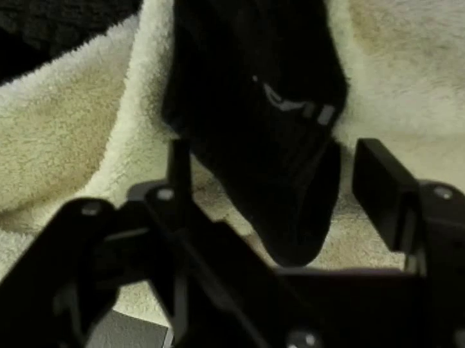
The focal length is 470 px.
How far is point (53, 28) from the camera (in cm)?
21.8
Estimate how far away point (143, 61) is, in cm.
19.3
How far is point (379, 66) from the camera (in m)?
0.176
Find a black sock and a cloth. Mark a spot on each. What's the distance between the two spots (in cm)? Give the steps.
Black sock: at (255, 92), depth ≈ 17.8 cm
Cloth: at (464, 22), depth ≈ 17.4 cm
Offset in the image plane ≈ 8.1 cm
Depth offset = 17.8 - 17.4 = 0.4 cm
Total distance = sqrt(offset in the image plane^2 + depth offset^2) = sqrt(8.1^2 + 0.4^2) = 8.1 cm
